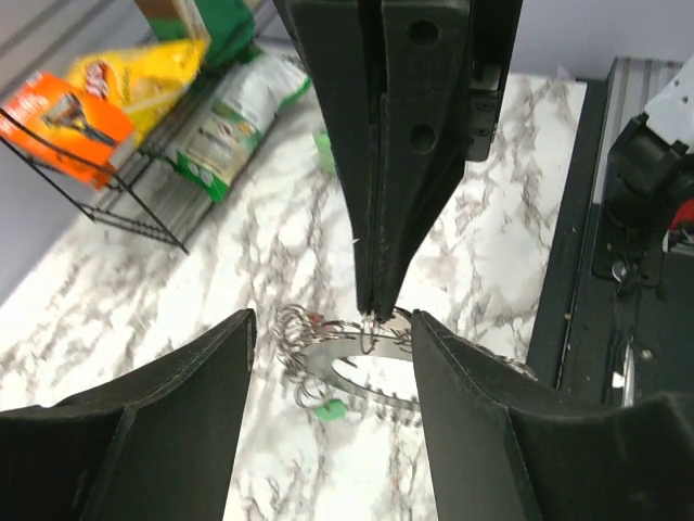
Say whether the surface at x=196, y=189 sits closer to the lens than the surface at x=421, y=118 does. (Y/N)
N

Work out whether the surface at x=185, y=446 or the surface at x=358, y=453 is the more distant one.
the surface at x=358, y=453

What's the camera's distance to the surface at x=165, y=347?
54.1 cm

